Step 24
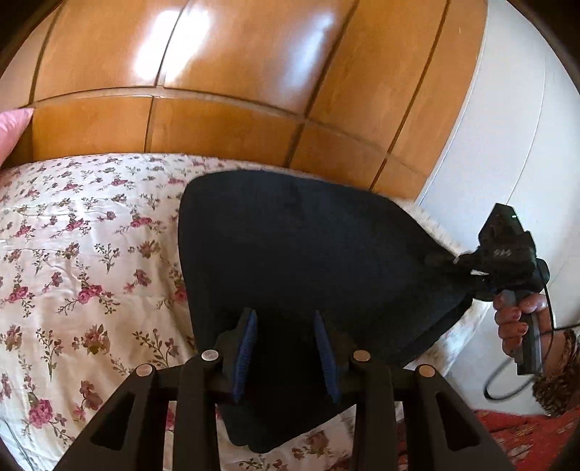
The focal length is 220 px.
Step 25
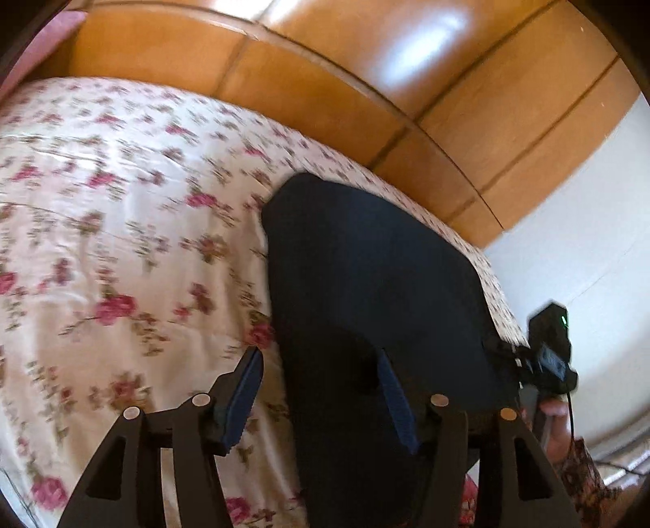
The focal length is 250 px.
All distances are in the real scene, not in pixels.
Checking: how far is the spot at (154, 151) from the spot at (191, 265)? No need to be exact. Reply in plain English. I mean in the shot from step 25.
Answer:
Looks like 14 centimetres.
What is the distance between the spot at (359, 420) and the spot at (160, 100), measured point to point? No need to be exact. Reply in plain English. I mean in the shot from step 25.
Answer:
The distance is about 42 centimetres.
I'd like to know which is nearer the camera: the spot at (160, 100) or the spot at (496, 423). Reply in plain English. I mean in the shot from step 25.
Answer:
The spot at (496, 423) is nearer the lens.
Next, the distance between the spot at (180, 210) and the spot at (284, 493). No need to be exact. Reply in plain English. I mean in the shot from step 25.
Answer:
About 20 centimetres.
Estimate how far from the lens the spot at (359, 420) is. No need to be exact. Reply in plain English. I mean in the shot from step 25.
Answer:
Approximately 13 centimetres.
